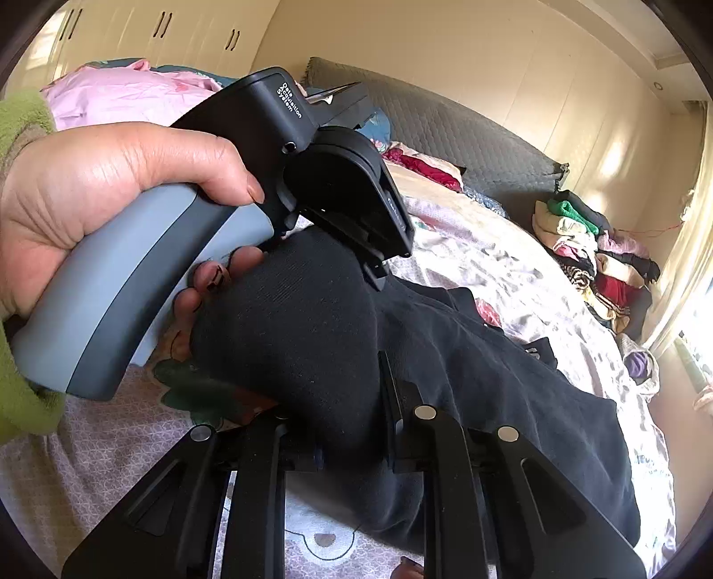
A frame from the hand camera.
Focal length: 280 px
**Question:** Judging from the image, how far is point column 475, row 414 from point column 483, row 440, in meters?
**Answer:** 0.094 meters

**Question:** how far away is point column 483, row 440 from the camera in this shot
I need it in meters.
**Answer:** 0.069 meters

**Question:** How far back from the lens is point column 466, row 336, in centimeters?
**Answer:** 21.0 centimeters

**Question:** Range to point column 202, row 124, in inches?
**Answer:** 2.9 inches

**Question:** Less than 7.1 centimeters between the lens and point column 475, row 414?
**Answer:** no

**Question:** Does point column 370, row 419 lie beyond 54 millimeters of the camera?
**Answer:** yes

